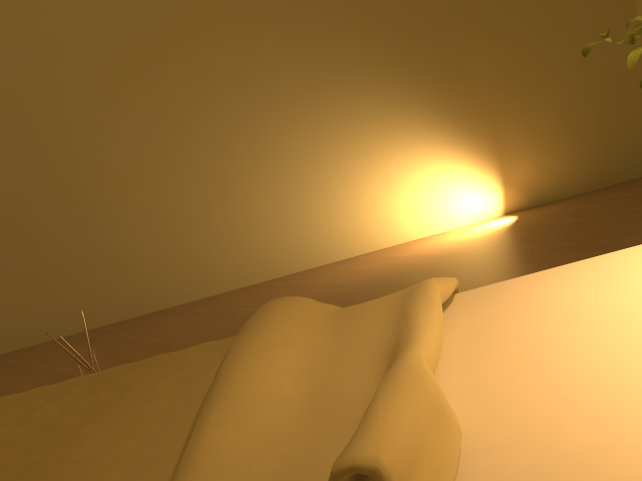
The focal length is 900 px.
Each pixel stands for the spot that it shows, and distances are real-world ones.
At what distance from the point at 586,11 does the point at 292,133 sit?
162 cm

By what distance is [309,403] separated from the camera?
56.9 inches

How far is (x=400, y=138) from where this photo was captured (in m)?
4.73

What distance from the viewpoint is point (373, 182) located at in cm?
479

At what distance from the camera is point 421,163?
4.75 meters

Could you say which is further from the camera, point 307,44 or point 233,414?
point 307,44

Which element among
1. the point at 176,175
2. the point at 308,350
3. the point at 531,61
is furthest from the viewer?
the point at 176,175

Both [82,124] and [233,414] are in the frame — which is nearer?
[233,414]

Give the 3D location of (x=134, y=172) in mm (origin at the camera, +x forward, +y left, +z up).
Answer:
(4926, 1015, 367)

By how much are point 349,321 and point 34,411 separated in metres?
0.71

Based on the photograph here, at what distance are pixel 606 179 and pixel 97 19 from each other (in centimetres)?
280

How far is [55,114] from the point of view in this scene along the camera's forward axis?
193 inches

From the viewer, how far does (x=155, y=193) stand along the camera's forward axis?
4.93 meters

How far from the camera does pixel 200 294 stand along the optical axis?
5.02 meters

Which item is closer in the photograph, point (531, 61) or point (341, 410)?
point (341, 410)

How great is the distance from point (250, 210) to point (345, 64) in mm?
933

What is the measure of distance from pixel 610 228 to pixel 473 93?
1208 mm

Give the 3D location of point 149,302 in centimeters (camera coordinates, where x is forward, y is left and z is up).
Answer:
(507, 96, -35)

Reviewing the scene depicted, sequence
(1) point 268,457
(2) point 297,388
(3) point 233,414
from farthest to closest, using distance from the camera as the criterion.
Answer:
1. (2) point 297,388
2. (3) point 233,414
3. (1) point 268,457

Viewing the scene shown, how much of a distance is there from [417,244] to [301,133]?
2.80 feet

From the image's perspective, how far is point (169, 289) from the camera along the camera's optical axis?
5.04 m

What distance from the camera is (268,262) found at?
4943mm

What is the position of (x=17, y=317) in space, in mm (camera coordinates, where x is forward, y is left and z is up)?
(5170, 1741, -442)
